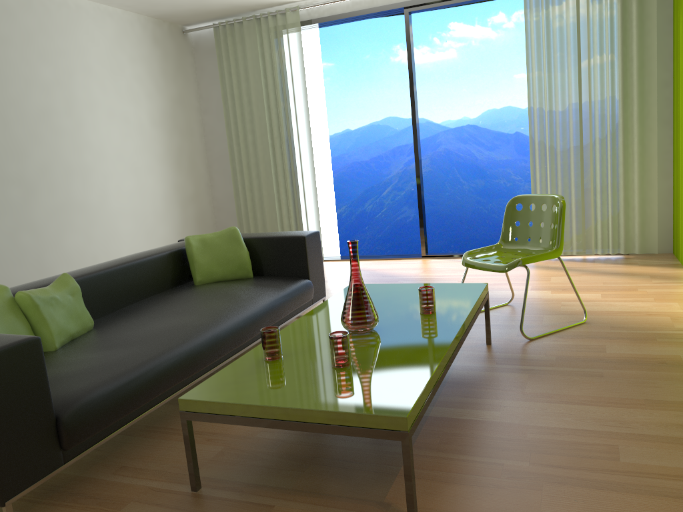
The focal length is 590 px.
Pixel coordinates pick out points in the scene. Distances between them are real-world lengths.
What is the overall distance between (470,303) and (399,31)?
9.83 meters

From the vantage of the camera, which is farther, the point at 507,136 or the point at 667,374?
the point at 507,136

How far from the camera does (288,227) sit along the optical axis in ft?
20.9

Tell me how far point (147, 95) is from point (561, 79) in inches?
152

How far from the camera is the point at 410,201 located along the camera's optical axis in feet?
39.7

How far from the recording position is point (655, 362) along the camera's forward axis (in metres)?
2.82

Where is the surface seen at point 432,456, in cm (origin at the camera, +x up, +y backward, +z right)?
(-73, -215, 33)

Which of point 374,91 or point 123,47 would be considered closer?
point 123,47

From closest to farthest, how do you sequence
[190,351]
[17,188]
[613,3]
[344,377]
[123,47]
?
[344,377] < [190,351] < [17,188] < [613,3] < [123,47]

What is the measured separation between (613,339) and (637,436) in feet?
3.63

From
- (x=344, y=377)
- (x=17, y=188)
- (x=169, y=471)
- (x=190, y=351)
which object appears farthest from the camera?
(x=17, y=188)

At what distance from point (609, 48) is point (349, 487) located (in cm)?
443

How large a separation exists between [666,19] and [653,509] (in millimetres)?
4474

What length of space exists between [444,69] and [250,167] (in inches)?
255

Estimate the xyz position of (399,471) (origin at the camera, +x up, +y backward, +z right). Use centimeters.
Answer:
(-76, -208, 21)

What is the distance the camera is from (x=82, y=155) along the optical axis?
5.03 m

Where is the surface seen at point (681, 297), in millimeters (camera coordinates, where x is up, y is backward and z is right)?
(-269, -3824, 2197)

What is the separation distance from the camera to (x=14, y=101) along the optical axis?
4439 millimetres

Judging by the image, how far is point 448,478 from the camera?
200 cm

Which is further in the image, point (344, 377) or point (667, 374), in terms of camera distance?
point (667, 374)

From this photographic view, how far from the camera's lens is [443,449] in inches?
86.5

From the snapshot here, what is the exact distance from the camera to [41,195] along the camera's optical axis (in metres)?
4.64

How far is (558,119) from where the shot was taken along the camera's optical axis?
204 inches
